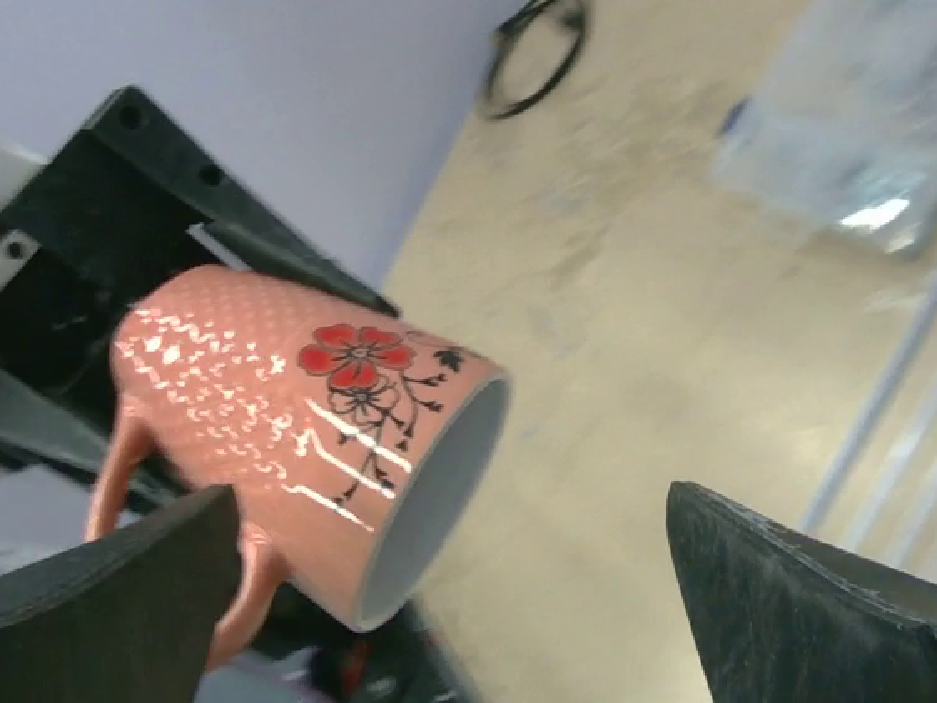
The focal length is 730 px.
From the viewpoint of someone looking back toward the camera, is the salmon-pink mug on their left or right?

Right

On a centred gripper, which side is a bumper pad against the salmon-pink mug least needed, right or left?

Right

